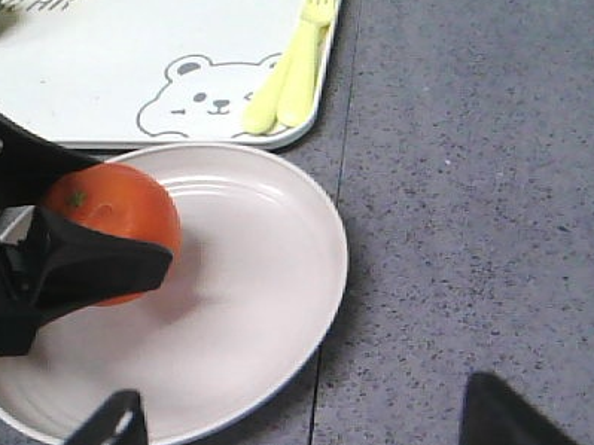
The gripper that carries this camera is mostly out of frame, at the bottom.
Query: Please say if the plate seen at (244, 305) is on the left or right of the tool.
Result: Relative to the end effector, the plate seen at (244, 305) falls on the left.
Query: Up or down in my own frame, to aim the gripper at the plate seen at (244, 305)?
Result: In the end effector's frame, the vertical direction toward the plate seen at (244, 305) is down.
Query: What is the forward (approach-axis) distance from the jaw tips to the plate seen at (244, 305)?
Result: The along-axis distance from the fingertips to the plate seen at (244, 305) works out to 9.7 in.
